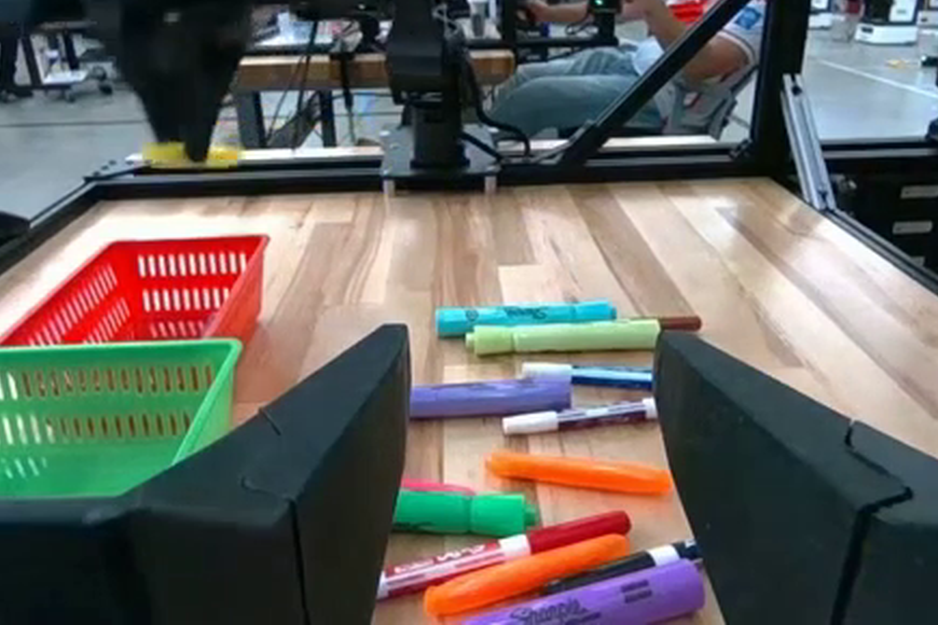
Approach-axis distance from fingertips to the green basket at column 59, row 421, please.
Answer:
20.7 centimeters
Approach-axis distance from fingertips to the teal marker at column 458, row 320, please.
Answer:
32.8 centimeters
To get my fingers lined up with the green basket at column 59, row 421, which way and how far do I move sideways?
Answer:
left by 22.9 centimeters
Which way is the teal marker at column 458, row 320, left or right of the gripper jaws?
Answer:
left
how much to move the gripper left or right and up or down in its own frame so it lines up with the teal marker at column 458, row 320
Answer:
left by 2.8 centimeters; down by 15.2 centimeters
